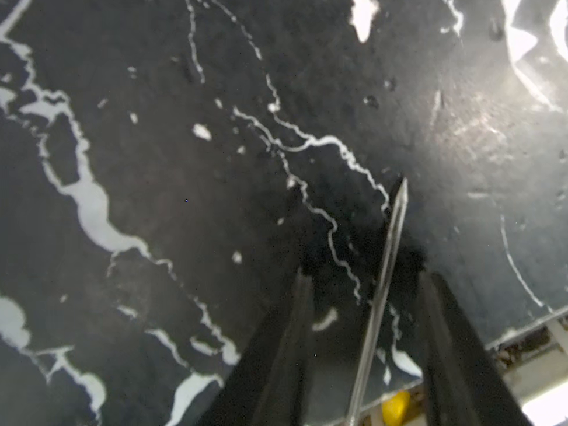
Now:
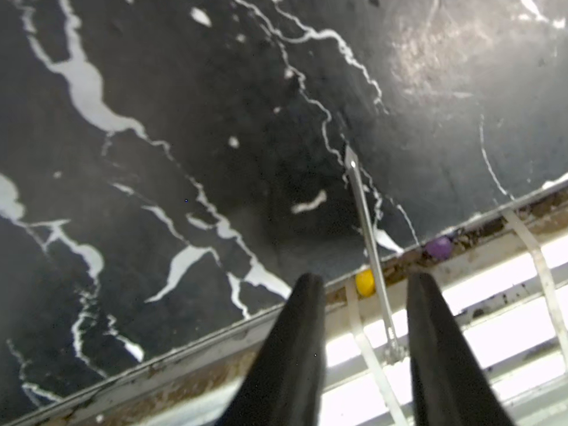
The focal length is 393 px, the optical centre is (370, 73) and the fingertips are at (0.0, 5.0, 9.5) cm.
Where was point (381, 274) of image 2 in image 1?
[409, 404]
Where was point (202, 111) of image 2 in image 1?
[204, 226]
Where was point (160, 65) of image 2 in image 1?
[163, 181]
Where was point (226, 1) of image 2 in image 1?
[226, 115]
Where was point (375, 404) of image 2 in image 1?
out of view
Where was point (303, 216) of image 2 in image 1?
[315, 338]
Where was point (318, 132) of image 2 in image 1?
[324, 244]
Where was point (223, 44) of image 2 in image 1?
[224, 157]
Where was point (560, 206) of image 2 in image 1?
out of view
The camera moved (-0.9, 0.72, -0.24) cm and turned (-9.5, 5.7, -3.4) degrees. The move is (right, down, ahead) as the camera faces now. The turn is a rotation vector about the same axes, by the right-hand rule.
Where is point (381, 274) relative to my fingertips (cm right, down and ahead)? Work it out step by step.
Match in image 1: (409, 404)
Lens distortion: small
With the camera's turn undone = (409, 404) rotated by (9.5, -5.7, 3.4) degrees = (352, 305)
Disparity in y = 305 - 274 = 31 px
Pixels from centre = 305 - 73 = 232 px
Depth = (focal length * move down - pixels from centre * move ahead) / disparity = (393 * 0.72 - 232 * (-0.24)) / 31 = (282.96 - (-55.68)) / 31 = 338.64 / 31 = 10.9 cm
Right of the camera: about 0.3 cm
Down from the camera: about 5.2 cm
From the fingertips = (right, down, depth) - fingertips = (0.3, 5.2, 10.9) - (0.0, 5.0, 9.5) = (0.3, 0.2, 1.4) cm
Between the fingers? maybe
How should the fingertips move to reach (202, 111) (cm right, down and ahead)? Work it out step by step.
Match in image 1: (204, 226)
Lens distortion: small
With the camera's turn undone = (204, 226) rotated by (9.5, -5.7, 3.4) degrees = (158, 149)
Disparity in x = 158 - 202 = -44 px
Pixels from centre = 158 - 370 = -212 px
Depth = (focal length * move right - pixels from centre * move ahead) / disparity = (393 * (-0.9) - (-212) * (-0.24)) / (-44) = (-353.7 - 50.88) / (-44) = -404.58 / (-44) = 9.2 cm
Right of the camera = (x - centre x) * depth / focal length = (202 - 370) * 9.2 / 393 = -3.9 cm
Down from the camera = (y - centre y) * depth / focal length = (111 - 73) * 9.2 / 393 = 0.9 cm
From the fingertips = (right, down, depth) - fingertips = (-3.9, 0.9, 9.2) - (0.0, 5.0, 9.5) = (-3.9, -4.1, -0.3) cm
Between the fingers? no
